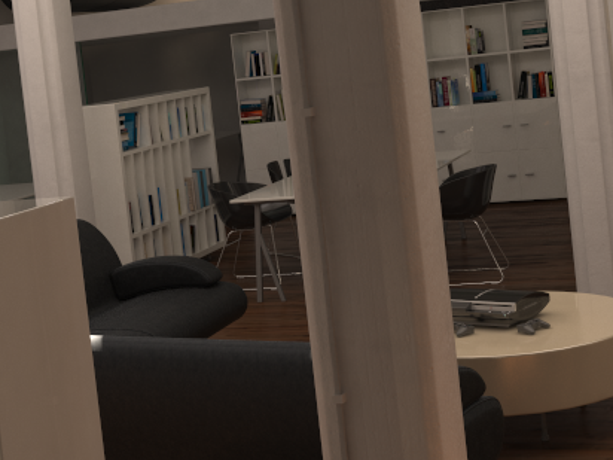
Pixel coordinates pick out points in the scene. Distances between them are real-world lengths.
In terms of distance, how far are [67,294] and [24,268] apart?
25 cm

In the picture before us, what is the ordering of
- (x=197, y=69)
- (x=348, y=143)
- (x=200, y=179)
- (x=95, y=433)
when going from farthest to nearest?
1. (x=197, y=69)
2. (x=200, y=179)
3. (x=348, y=143)
4. (x=95, y=433)

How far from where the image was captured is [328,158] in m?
4.32

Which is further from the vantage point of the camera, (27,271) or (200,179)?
(200,179)

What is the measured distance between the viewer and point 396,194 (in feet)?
14.0

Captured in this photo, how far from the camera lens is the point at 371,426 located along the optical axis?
4.43m

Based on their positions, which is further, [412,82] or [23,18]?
[23,18]

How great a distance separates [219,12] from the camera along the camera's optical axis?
1690cm

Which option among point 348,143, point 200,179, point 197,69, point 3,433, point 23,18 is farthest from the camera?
point 197,69

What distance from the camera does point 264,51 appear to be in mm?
17609

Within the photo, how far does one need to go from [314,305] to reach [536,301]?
11.5ft

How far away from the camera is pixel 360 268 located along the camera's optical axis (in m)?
4.35

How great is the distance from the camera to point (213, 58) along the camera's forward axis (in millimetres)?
22224

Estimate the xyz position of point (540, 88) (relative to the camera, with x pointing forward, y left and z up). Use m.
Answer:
(16.21, -2.86, 1.73)

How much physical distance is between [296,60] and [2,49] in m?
14.4

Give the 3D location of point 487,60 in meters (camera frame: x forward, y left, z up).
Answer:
(16.71, -2.29, 2.15)

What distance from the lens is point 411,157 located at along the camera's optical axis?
427 centimetres

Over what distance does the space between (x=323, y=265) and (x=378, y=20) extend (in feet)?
2.69

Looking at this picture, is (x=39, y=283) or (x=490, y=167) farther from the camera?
(x=490, y=167)

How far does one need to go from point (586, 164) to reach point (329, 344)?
20.6ft

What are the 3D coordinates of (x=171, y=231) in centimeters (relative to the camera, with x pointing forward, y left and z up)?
(1359, 139, -1)

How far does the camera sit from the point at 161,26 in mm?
17187

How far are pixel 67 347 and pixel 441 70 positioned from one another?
1352 centimetres
